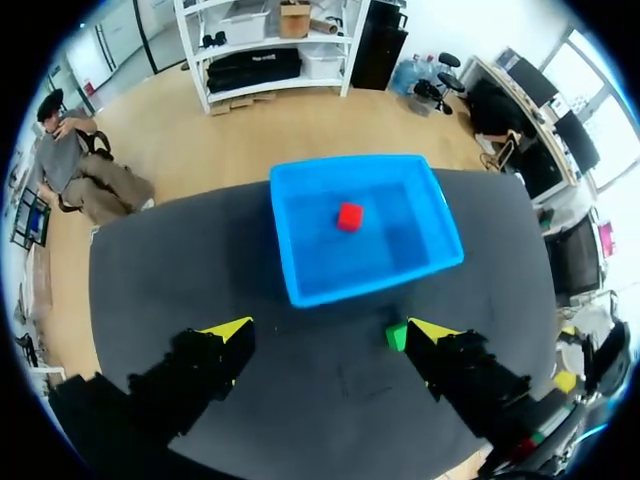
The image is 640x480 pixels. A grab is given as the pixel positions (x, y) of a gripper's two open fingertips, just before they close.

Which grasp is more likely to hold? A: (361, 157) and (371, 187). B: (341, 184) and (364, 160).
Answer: A

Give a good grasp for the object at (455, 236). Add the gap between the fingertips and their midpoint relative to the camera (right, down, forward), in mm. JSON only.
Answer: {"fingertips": [[381, 270], [389, 295]], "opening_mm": 31, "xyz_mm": [67, 46, 244]}

